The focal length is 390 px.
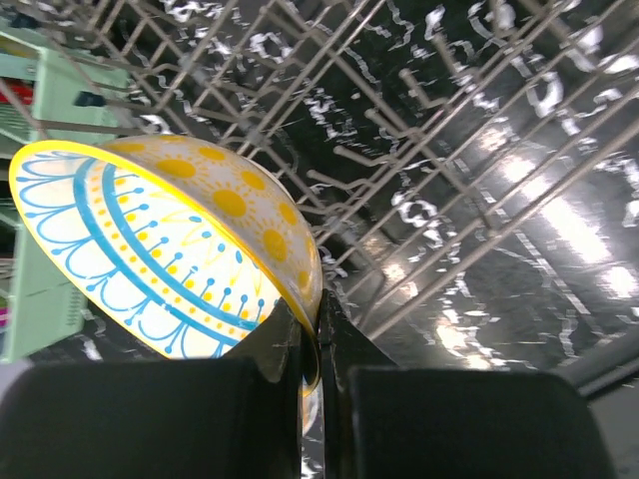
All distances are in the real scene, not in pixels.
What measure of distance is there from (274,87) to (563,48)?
0.23 m

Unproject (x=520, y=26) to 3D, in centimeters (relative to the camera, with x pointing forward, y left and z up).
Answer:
(28.7, -14.9, 16.2)

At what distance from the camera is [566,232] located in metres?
0.31

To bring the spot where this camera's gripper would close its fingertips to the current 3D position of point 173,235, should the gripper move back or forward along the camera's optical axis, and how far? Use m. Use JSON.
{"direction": "forward", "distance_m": 0.025}

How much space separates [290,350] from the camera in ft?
0.28

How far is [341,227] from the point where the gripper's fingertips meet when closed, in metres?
0.22

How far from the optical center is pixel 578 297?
31.5 centimetres

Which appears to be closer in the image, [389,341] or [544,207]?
[389,341]

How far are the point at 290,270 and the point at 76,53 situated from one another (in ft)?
1.13

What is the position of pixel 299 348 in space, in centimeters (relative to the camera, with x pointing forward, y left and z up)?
(9.4, 0.5, -2.6)

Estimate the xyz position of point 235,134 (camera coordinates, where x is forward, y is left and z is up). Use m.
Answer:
(0.373, 0.082, 0.105)

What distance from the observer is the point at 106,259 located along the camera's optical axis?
0.17 m

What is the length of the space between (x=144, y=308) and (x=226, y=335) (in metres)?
0.04

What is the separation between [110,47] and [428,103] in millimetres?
320

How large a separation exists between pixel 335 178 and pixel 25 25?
0.990 ft

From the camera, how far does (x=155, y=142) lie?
11.2 cm

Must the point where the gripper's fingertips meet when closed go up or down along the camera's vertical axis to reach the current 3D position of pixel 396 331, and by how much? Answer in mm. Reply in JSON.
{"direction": "down", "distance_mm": 64}

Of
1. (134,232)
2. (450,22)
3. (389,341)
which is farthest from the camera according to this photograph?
(450,22)

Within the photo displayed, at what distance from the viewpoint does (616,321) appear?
0.31m

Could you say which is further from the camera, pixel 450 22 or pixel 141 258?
pixel 450 22

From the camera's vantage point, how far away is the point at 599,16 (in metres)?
0.27

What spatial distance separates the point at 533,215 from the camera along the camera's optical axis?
31.2 centimetres

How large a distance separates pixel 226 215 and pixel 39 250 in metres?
0.38

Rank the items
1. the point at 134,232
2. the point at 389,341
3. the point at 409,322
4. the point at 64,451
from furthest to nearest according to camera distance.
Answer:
the point at 409,322
the point at 134,232
the point at 389,341
the point at 64,451

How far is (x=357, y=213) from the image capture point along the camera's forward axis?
35.4 cm

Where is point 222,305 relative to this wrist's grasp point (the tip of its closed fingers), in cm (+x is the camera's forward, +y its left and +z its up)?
(3.3, 4.4, -1.0)

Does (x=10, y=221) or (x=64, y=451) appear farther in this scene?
(x=10, y=221)
